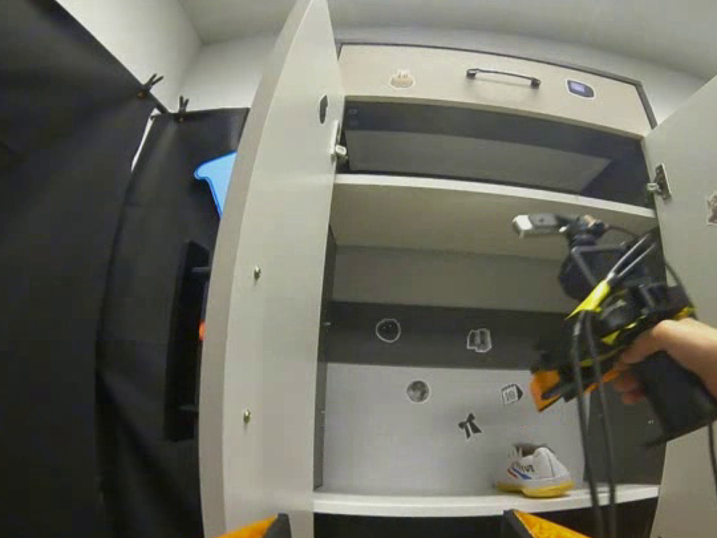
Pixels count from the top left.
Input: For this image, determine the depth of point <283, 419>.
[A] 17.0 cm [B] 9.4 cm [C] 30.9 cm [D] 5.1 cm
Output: C
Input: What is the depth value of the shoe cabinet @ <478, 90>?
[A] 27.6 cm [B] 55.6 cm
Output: B
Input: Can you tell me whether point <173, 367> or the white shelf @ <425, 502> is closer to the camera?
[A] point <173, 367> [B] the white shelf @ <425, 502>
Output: A
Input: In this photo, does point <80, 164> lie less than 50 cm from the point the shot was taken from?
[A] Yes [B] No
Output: B
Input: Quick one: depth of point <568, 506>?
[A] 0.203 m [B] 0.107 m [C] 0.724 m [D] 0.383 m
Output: D
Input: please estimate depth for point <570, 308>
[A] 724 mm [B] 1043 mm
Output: A
